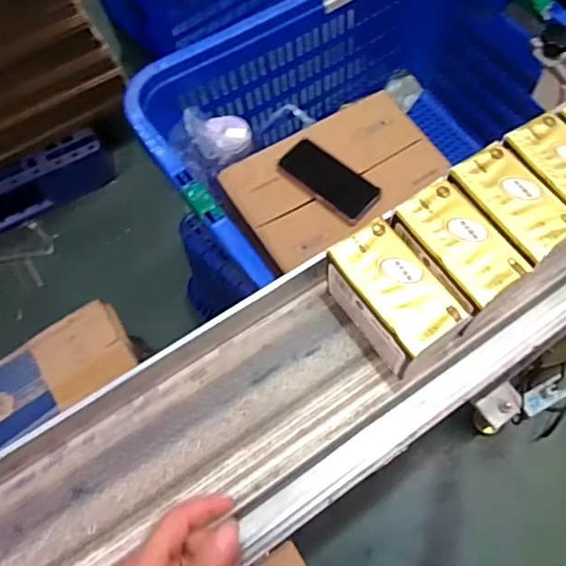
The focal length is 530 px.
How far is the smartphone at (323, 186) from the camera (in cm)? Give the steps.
Edges: (288, 150), (368, 210)
Actual size parallel to the image plane ≈ 15.8 cm
Apparent size = √((368 − 288)² + (210 − 150)²) = 100 px
Distance from the camera = focal length × actual size ÷ apparent size = 530 × 15.8 ÷ 100 = 83.7 cm
